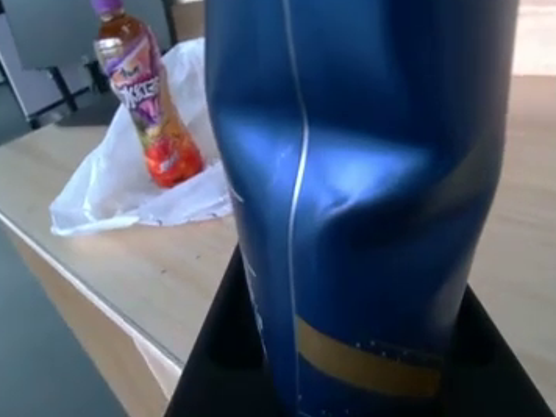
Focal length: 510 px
Distance, the surface at <39, 222> to the surface at <197, 252>?
A. 11.9 in
B. 5.9 in
Answer: A
Distance, the surface at <172, 200> to the surface at <110, 245>?
A. 3.6 in
B. 1.8 in
Answer: A
Distance, the surface at <553, 356> to the surface at <55, 35>?
A. 42.4 in
B. 25.8 in
Answer: A
Along the viewing direction, how far away is the surface at <553, 356>?
A. 23.1 in
B. 10.7 in
Answer: B
What is the depth value of the surface at <39, 222>?
A. 48.0 in
B. 26.3 in
Answer: B
How much distance separates the camera from the surface at <306, 380>?
A. 1.1 in
B. 2.6 in
C. 1.7 in
D. 0.7 in
Answer: B
